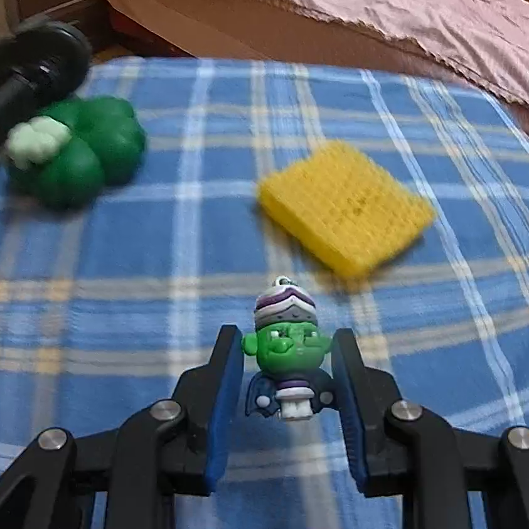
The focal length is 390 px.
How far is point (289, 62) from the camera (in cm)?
90.6
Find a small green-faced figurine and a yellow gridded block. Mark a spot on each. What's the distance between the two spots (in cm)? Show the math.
Small green-faced figurine: pixel (280, 358), depth ≈ 10.8 cm
Yellow gridded block: pixel (346, 207), depth ≈ 20.9 cm
Offset across the image ≈ 6.2 cm
Depth offset = 20.9 - 10.8 = 10.1 cm
Distance = √(offset across the image² + depth offset²) = √(6.2² + 10.1²) = 11.9 cm
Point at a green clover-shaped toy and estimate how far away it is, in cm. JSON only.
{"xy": [83, 150], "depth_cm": 19.2}
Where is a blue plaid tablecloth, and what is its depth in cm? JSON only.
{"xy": [45, 301], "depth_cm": 16.1}
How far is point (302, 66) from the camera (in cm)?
33.8
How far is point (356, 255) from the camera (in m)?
0.186
